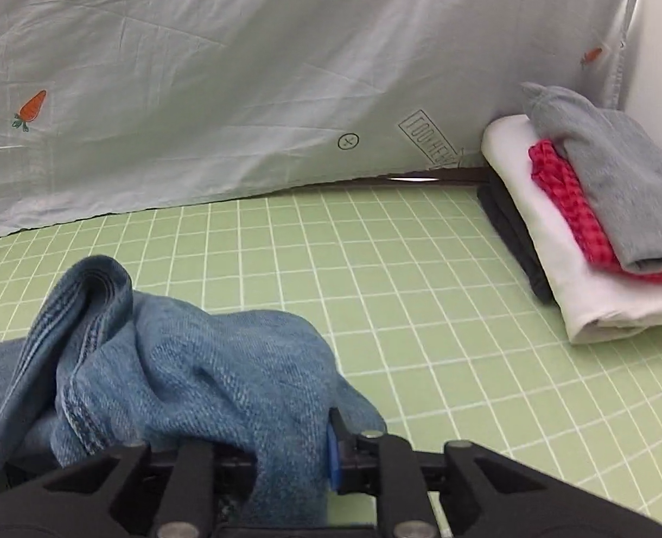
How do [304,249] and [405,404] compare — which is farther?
[304,249]

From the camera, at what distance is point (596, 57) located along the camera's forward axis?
1.567 feet

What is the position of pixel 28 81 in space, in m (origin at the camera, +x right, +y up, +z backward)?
(-0.392, 0.269, -0.386)

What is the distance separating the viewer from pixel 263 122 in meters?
0.502

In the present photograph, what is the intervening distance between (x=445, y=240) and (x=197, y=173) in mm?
337

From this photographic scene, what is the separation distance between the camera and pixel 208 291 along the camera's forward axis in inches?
15.32

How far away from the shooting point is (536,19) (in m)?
0.422

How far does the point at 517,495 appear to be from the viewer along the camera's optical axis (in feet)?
0.195

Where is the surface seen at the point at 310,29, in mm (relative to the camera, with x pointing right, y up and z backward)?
(-19, 293, -430)

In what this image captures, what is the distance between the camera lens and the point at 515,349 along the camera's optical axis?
1.146 ft

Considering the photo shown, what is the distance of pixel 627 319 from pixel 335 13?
1.503 feet

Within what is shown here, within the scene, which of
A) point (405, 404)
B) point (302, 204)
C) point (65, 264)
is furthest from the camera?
point (302, 204)

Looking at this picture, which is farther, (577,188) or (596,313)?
(577,188)

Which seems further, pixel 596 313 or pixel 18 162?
pixel 18 162

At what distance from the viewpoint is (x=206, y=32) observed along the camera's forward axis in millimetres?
410

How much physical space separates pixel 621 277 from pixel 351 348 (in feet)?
0.924

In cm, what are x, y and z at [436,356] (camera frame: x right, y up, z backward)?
(9.3, -7.4, -33.8)

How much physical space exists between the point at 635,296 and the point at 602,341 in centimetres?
6.6

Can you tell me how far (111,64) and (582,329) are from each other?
60.3 centimetres

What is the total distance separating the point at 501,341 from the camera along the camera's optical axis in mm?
356

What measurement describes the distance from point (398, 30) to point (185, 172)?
1.103 feet

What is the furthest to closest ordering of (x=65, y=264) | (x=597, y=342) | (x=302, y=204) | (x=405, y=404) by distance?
1. (x=302, y=204)
2. (x=65, y=264)
3. (x=597, y=342)
4. (x=405, y=404)

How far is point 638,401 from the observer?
0.301m
